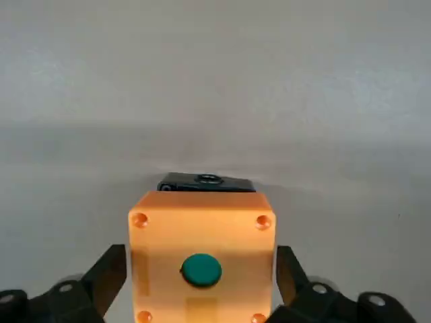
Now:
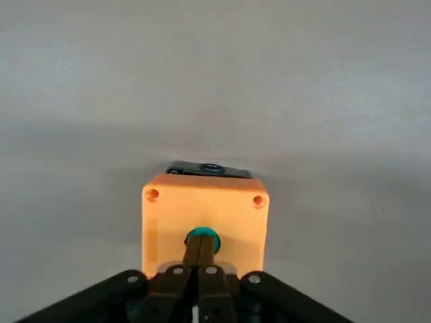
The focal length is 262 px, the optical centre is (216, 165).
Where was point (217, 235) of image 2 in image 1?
[217, 262]
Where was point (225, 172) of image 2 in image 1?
[223, 184]
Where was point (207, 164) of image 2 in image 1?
[203, 175]
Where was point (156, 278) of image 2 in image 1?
on the gripper
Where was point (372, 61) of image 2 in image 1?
[383, 51]
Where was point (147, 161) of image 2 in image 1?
[137, 173]
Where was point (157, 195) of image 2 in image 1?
[145, 220]
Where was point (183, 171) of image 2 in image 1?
[176, 186]
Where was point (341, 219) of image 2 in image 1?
[354, 228]
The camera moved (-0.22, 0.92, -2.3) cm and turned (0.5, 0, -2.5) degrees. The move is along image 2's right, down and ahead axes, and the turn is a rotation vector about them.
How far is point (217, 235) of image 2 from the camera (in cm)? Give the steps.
Same point in image 1: (217, 262)
Lens distortion: small
Without the rotation = (217, 262) rotated by (-0.5, 0, 2.5) degrees = (213, 265)
Parallax in y = 265 - 235 = 30 px
Pixels from centre = 265 - 165 = 100 px
Depth = (focal length · move down - pixels from centre · move ahead) / parallax = (262 · 0.92 - 100 · (-2.3)) / 30 = (241.04 - (-230)) / 30 = 471.04 / 30 = 15.7 cm
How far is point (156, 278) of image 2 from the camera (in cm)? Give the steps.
Same point in image 1: it moves with the camera, so can't triangulate
Estimated depth ≈ 10.8 cm
